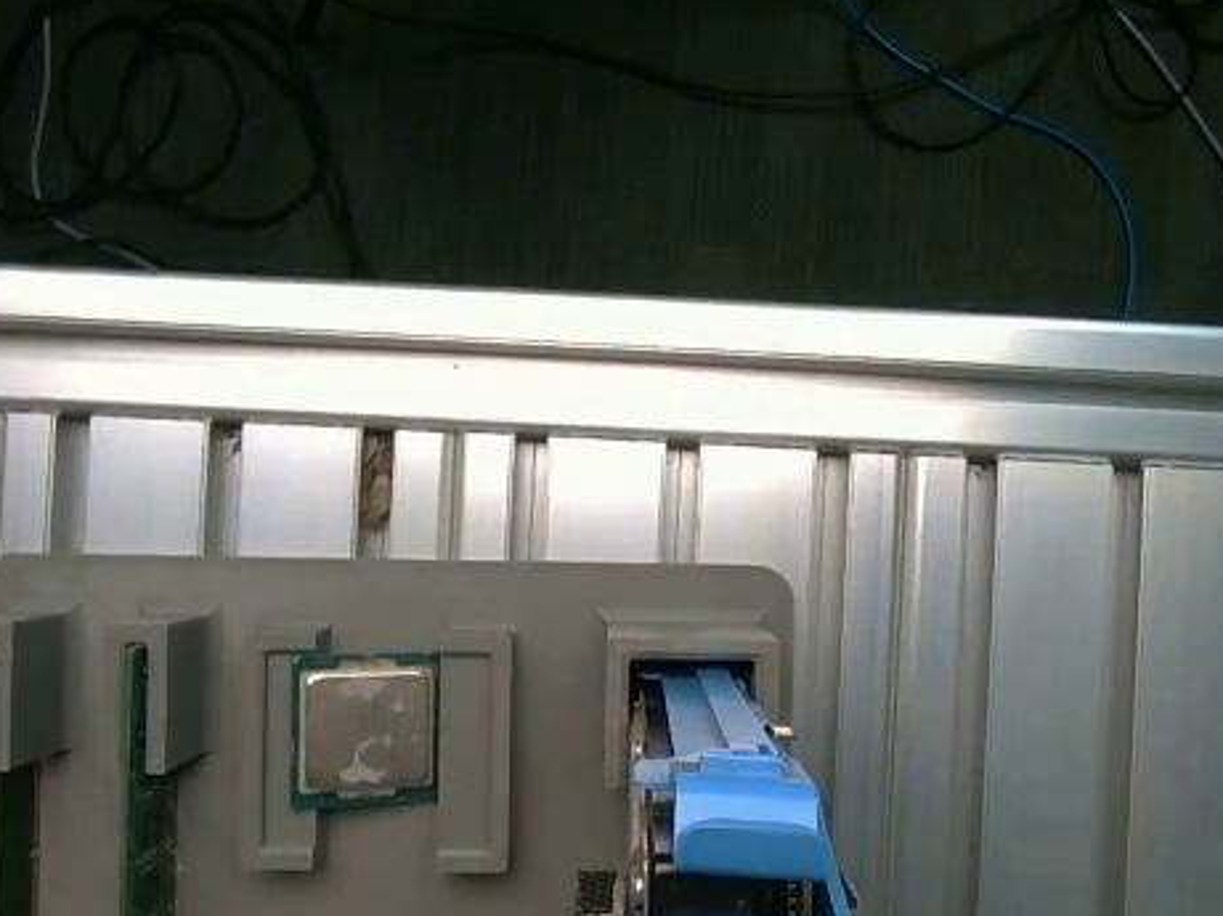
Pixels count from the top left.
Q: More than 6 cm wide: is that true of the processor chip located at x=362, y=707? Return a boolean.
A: false
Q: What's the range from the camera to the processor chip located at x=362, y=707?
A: roughly 0.256 m
